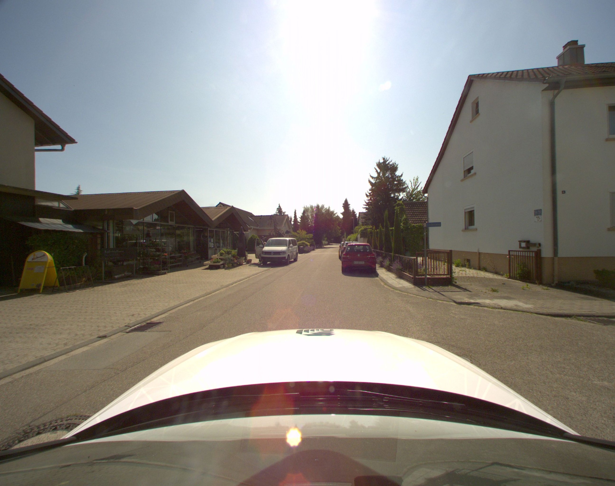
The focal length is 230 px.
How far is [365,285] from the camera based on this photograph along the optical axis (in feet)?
26.8

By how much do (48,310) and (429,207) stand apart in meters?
19.4

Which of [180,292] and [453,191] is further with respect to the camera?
[453,191]

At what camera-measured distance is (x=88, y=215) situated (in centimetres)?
1076

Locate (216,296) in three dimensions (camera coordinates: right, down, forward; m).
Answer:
(-2.98, 1.68, 7.17)

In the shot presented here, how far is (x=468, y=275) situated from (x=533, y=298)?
3.77 m

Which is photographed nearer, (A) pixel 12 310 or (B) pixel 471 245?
(A) pixel 12 310

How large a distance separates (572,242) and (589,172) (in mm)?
2266

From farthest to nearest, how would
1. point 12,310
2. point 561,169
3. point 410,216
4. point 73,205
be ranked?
1. point 410,216
2. point 73,205
3. point 561,169
4. point 12,310

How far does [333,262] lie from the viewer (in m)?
16.7

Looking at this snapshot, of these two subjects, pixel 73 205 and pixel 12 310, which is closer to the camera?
pixel 12 310

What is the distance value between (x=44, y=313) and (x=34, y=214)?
6.76 metres

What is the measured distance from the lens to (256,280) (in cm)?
991

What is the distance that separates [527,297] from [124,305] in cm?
1089

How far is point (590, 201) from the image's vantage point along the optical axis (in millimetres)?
7423

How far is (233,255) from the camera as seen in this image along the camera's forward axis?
1906 centimetres

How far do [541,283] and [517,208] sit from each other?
2.76m

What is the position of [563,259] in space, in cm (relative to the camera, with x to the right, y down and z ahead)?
(823, 58, 752)

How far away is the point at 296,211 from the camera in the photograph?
183 ft

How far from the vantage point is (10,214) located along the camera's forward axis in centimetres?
887

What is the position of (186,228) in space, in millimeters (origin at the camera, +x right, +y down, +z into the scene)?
(-9282, -990, 16997)

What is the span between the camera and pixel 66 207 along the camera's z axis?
35.0ft

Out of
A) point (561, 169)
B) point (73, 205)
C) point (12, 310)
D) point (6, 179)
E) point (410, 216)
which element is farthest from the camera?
point (410, 216)
